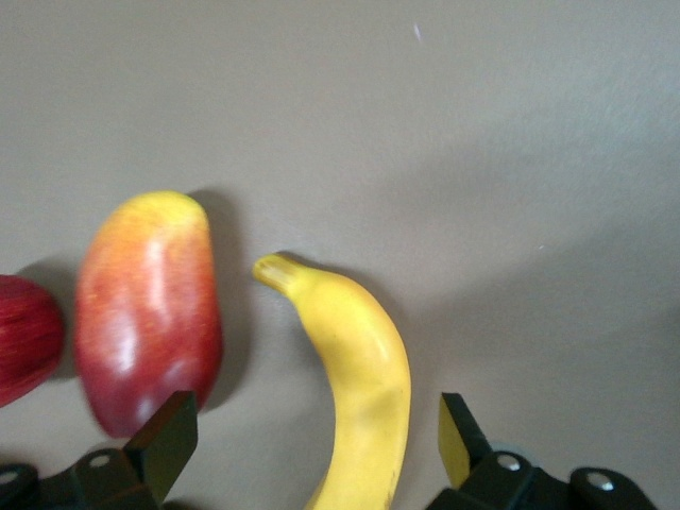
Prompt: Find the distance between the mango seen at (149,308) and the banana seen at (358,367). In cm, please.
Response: 9.4 centimetres

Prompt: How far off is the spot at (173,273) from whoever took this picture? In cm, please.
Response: 18.1 centimetres

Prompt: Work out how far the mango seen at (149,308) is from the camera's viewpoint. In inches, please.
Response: 6.9 inches

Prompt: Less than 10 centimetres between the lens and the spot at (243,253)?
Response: no

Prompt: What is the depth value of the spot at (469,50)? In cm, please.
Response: 20.1 centimetres

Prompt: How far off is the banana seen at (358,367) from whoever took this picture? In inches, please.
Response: 7.2 inches

